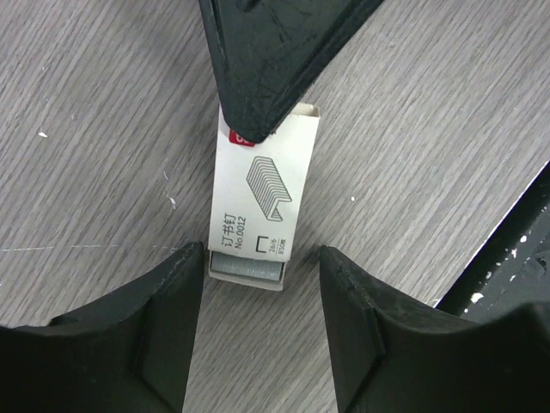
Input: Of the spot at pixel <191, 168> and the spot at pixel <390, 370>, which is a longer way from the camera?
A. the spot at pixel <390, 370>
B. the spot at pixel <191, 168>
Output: B
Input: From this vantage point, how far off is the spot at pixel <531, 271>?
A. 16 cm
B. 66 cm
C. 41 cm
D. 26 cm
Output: A
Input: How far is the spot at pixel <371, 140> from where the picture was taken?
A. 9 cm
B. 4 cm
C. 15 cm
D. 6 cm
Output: C
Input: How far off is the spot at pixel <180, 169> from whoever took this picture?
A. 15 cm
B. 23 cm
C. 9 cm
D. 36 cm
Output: A
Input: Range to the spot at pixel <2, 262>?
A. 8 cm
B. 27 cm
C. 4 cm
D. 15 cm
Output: D
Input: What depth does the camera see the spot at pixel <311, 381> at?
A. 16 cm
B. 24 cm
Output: A
